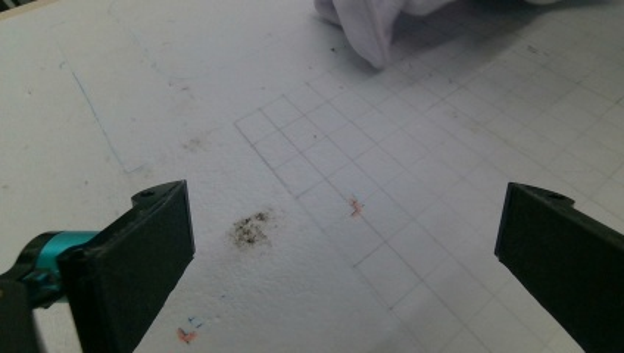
Looking from the camera, how much further away is the point at (278, 236) than the point at (583, 300)? Roughly is fine.
Answer:
The point at (278, 236) is farther by 4 inches.
The towel at (373, 28) is how far from the camera? Roughly is fine.
Answer:
Maybe 8 inches.
What's the spatial distance between the point at (587, 153) and the towel at (373, 28)? Roughly is fine.
Answer:
About 6 inches, straight-line.
Report the depth value at the point at (196, 161). Roughly is fine.
Answer:
About 7 inches.
For this image, is the camera closer to the point at (587, 153) or not, when compared with the point at (355, 68)?
Answer:
Yes
